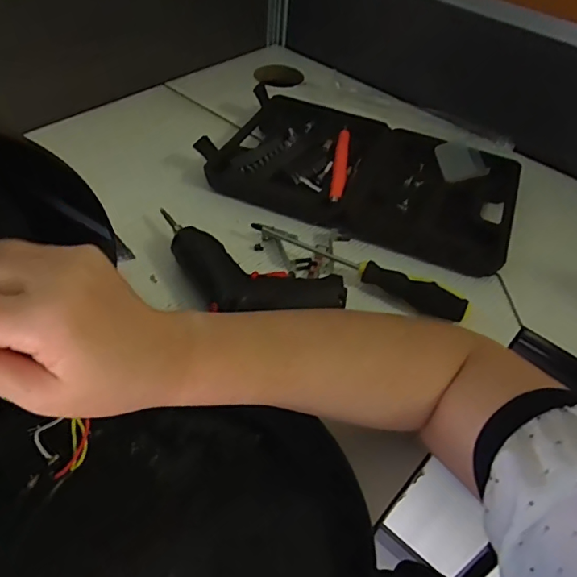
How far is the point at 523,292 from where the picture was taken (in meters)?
0.55

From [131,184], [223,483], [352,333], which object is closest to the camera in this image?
[352,333]

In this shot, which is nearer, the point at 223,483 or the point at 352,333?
the point at 352,333

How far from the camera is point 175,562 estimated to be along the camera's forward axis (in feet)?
1.04

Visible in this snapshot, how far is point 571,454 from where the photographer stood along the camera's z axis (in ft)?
0.77

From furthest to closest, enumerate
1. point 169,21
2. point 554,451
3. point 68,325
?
point 169,21 > point 554,451 > point 68,325

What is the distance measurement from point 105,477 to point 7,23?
653mm

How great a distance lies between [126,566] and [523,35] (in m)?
0.70

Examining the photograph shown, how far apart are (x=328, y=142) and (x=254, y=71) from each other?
26.4 cm

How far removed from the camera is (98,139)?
24.65 inches

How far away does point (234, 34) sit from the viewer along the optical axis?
85.6cm

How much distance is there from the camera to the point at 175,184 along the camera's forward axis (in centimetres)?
59.2

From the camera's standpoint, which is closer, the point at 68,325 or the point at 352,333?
the point at 68,325

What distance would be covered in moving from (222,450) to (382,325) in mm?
145

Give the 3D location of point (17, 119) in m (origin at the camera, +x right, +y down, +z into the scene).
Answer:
(-0.409, -0.255, 0.755)

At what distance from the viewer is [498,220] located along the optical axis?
54.1 cm

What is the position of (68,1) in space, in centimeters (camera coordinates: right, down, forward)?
(-31.5, -41.0, 71.4)

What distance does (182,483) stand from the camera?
0.34 metres

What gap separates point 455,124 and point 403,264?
0.32 meters

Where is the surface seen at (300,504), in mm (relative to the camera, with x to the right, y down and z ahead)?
(8, 142, 329)

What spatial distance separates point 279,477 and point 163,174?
403 mm

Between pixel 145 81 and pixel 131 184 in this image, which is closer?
pixel 131 184

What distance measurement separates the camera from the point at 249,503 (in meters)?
0.34
